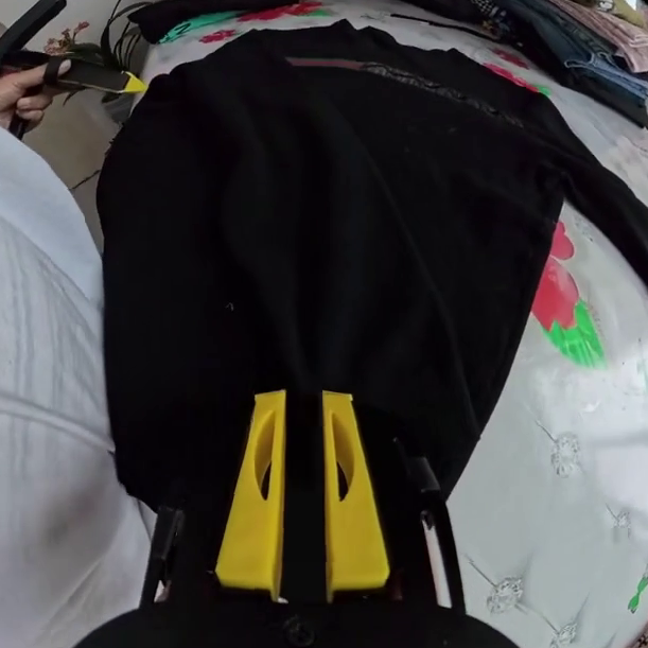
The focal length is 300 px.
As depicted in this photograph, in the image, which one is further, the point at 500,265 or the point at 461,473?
the point at 500,265

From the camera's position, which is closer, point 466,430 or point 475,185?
point 466,430

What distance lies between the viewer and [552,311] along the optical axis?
0.214 meters

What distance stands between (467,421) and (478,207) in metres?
0.178

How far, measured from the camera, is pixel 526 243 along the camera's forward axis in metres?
0.222

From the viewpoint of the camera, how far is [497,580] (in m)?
0.145

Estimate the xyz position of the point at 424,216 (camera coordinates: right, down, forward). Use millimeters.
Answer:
(80, -88, 231)

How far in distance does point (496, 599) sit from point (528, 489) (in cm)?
9.2

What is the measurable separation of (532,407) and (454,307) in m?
0.096

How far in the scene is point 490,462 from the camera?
177mm

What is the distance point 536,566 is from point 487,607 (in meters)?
0.051

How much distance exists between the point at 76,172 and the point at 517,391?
2264 mm

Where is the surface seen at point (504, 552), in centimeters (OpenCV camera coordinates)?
(14.2, 15.4, 15.3)

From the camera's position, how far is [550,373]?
0.645ft

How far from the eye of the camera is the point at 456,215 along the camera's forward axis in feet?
0.766

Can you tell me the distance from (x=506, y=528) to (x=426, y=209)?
250 millimetres

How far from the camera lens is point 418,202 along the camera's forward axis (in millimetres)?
235

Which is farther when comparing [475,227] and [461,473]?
[475,227]

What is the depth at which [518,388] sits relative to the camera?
193mm

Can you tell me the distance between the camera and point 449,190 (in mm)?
242

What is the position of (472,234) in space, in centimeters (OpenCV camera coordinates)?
(11.9, -7.7, 22.7)
